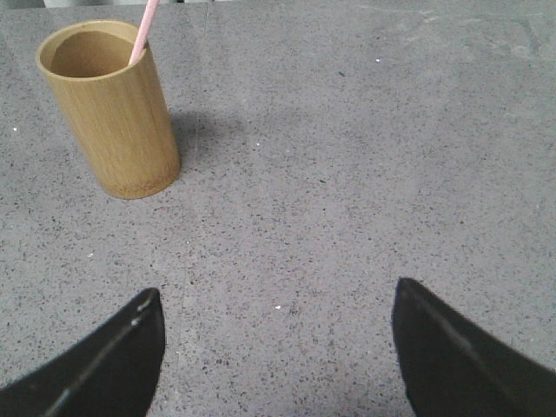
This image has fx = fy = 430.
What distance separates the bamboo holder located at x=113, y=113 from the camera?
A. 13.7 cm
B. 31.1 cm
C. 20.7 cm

B.

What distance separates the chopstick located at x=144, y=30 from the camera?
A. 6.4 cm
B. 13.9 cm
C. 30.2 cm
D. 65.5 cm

C.

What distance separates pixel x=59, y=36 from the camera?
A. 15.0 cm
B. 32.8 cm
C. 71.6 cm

B.

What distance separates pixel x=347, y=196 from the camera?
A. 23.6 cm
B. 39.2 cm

B.

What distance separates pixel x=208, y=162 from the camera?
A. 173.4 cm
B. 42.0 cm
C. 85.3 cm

B.

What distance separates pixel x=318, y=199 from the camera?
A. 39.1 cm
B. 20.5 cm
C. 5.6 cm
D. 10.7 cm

A.

